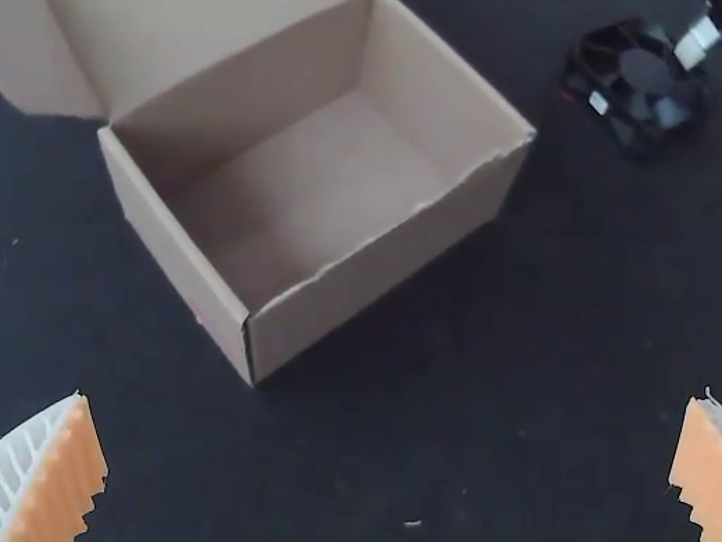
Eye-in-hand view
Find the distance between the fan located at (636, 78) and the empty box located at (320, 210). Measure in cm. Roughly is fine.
Around 23 centimetres

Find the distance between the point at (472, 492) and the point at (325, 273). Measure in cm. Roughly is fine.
Around 14 centimetres

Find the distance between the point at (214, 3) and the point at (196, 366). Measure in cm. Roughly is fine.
Around 19 centimetres

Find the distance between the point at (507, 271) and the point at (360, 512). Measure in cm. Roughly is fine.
Around 16 centimetres

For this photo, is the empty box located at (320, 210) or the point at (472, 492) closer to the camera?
The point at (472, 492)

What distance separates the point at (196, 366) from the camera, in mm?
Around 389 millimetres

